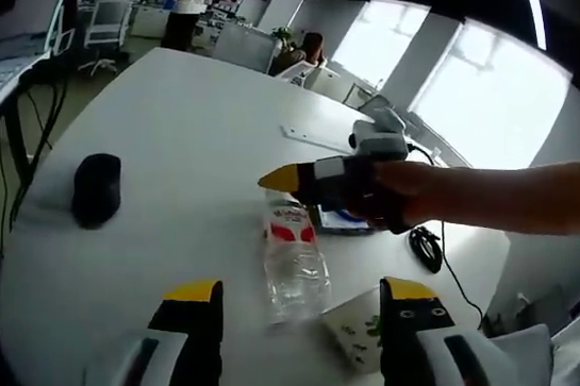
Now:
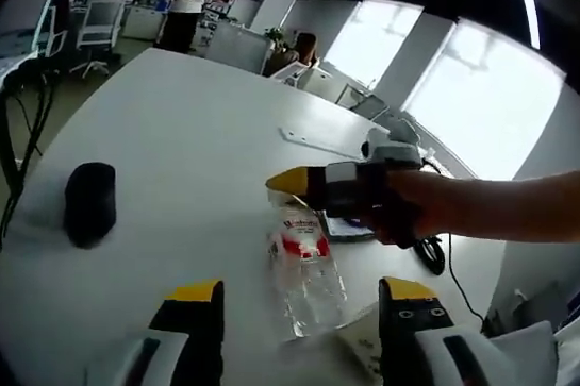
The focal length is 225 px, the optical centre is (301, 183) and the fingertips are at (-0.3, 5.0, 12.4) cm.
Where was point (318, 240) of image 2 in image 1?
[304, 228]
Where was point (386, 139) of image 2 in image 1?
[372, 130]
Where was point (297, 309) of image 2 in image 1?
[282, 295]
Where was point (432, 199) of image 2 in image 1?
[420, 189]
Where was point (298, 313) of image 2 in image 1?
[283, 298]
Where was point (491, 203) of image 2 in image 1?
[482, 191]
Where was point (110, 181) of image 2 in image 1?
[115, 170]
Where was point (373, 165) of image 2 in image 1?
[359, 158]
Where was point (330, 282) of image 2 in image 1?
[315, 269]
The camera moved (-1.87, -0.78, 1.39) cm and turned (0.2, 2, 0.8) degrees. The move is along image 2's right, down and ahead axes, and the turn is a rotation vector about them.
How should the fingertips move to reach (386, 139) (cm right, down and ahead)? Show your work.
In image 1: (372, 130)
Lens distortion: too large to triangulate
Depth ≈ 26.4 cm
Right of the camera ≈ 10.6 cm
Down from the camera ≈ -5.5 cm
Offset = (right, down, depth) − fingertips = (10.6, -5.5, 26.4) − (-0.3, 5.0, 12.4) = (10.9, -10.5, 14.0) cm
Between the fingers? no
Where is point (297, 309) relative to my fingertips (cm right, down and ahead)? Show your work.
In image 1: (282, 295)
Lens distortion: noticeable, but triangulation still works here
With the camera's turn undone = (282, 295) rotated by (-0.2, -2, -0.8) degrees = (276, 297)
Shift in x = 276 − 297 = -21 px
Pixels from centre = 276 − 301 = -25 px
Depth = (focal length × move right − pixels from centre × move ahead) / shift = (225 × (-1.87) − (-25) × 1.39) / (-21) = (-420.75 − (-34.75)) / (-21) = -386 / (-21) = 18.4 cm
Right of the camera ≈ -0.4 cm
Down from the camera ≈ 11.6 cm
Offset = (right, down, depth) − fingertips = (-0.4, 11.6, 18.4) − (-0.3, 5.0, 12.4) = (-0.1, 6.6, 6.0) cm
Between the fingers? no
